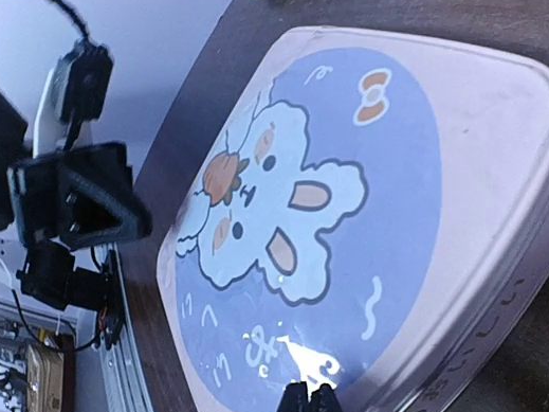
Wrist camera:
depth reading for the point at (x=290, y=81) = 168 millimeters.
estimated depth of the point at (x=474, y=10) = 163 millimeters.
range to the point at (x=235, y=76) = 404 millimeters.
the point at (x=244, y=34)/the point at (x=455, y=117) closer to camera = The point at (x=455, y=117).
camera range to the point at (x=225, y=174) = 184 millimeters.
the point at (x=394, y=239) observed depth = 92 millimeters.
